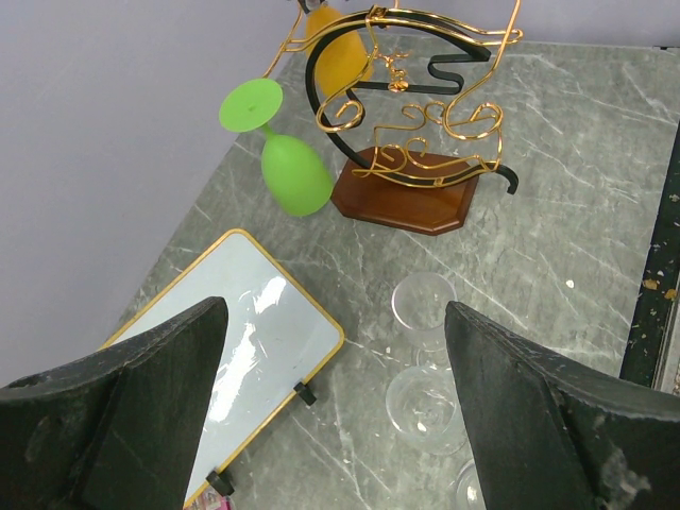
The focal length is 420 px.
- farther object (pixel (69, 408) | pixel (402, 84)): Pixel (402, 84).
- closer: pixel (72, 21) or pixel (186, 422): Pixel (186, 422).
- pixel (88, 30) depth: 53.6 centimetres.
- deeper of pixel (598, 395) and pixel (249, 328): Pixel (249, 328).
